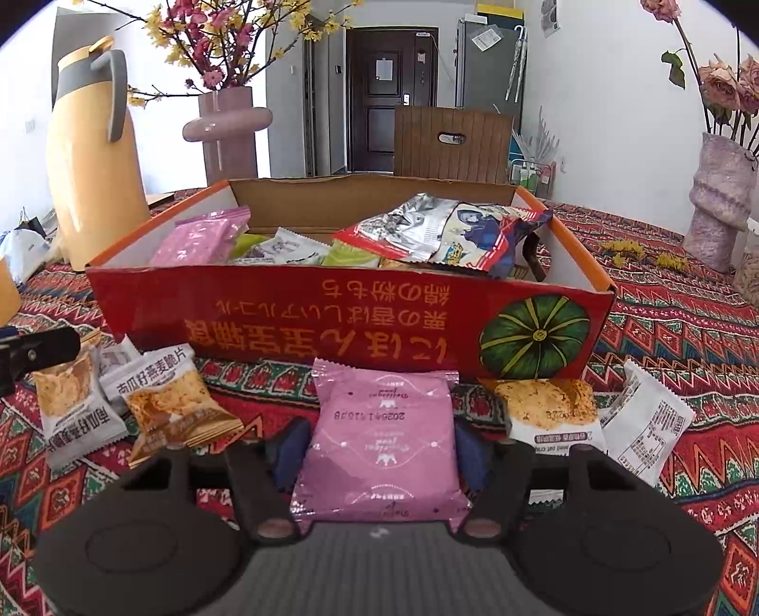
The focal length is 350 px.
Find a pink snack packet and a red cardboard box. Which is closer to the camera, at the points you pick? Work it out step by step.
Pink snack packet: pixel (380, 456), depth ≈ 12.2 cm
Red cardboard box: pixel (391, 319), depth ≈ 17.0 cm
Comparison: 12.2 < 17.0
Closer: pink snack packet
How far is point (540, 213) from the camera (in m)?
0.234
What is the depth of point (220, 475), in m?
0.082
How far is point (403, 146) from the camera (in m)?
1.045
